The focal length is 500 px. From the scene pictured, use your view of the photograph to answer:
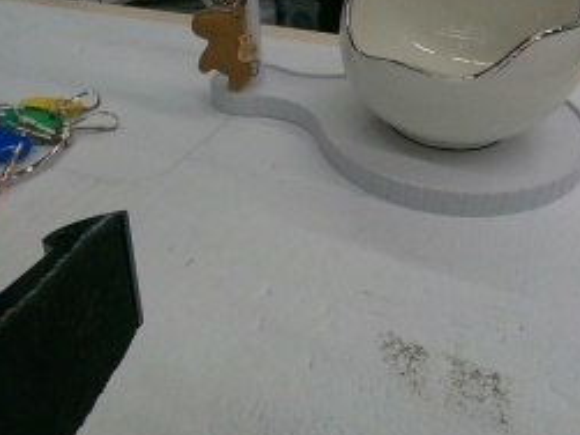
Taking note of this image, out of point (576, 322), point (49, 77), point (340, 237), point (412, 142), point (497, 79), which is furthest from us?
point (49, 77)

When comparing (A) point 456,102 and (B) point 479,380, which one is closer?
(B) point 479,380

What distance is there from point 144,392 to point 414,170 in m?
0.171

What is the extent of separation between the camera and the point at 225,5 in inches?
12.41

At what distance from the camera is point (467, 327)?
0.205 metres

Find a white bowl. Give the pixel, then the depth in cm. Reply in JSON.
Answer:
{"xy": [465, 31], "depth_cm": 30.9}

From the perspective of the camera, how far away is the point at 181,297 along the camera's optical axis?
0.226 meters

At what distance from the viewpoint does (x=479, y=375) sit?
0.187 meters

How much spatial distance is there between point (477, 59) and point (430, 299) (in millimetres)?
176

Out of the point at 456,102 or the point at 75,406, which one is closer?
the point at 75,406

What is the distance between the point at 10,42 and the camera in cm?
48.1

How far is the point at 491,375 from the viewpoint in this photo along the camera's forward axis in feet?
0.613

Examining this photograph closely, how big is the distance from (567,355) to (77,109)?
33.6cm

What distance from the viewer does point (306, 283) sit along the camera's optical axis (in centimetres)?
22.8

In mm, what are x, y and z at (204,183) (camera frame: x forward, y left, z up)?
(290, 48, 19)

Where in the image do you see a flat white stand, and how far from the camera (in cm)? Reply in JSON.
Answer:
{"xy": [479, 170], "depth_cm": 26.6}

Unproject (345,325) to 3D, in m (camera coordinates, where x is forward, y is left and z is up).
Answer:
(0.209, -0.023, -0.045)

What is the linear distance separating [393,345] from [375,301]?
0.023 m

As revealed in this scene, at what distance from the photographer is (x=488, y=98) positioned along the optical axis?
0.231 meters
